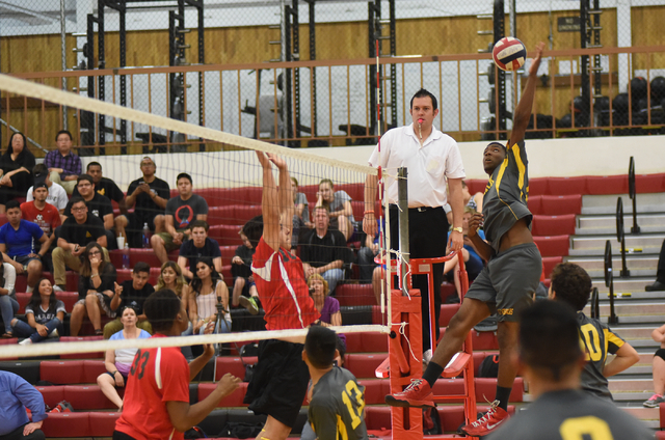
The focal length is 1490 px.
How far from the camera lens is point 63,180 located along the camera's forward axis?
76.0 feet

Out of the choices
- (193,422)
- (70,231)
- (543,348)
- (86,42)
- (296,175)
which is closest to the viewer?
(543,348)

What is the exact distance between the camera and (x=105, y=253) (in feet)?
61.7

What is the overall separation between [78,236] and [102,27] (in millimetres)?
9077

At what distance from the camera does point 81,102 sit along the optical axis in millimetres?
6957

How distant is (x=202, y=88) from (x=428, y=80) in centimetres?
694

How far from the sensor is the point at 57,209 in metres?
21.1

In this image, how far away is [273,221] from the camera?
995 centimetres

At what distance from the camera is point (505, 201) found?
9.63m

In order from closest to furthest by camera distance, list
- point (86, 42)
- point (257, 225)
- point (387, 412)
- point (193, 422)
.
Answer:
point (193, 422), point (257, 225), point (387, 412), point (86, 42)

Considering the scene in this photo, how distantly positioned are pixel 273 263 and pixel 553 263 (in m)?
8.89

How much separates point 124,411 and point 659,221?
44.7 ft

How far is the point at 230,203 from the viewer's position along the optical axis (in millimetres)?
23078

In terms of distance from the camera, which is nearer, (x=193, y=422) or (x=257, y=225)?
(x=193, y=422)

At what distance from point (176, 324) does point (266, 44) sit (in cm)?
2511

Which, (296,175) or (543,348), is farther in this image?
(296,175)

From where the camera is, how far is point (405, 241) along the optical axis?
10.8 metres

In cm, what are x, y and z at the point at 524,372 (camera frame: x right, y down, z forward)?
(58, 46, 454)

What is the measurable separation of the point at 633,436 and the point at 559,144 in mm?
20027

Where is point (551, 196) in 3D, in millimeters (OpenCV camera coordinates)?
(3141, -336, 21453)

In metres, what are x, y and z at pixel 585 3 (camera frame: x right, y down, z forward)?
(4.33, -3.70, 25.55)

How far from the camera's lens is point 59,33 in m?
33.4

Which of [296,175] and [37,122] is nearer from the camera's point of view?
[296,175]
